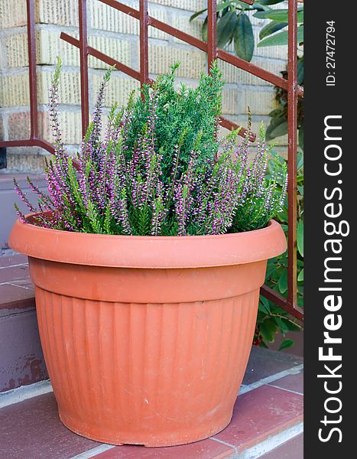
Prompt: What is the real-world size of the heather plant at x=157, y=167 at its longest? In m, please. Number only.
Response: 0.40

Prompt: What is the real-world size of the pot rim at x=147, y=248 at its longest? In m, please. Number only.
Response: 0.38

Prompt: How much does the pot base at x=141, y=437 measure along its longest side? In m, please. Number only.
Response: 0.24

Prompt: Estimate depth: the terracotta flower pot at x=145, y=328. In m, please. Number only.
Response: 1.35

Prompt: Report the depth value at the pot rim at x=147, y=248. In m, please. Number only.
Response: 1.30

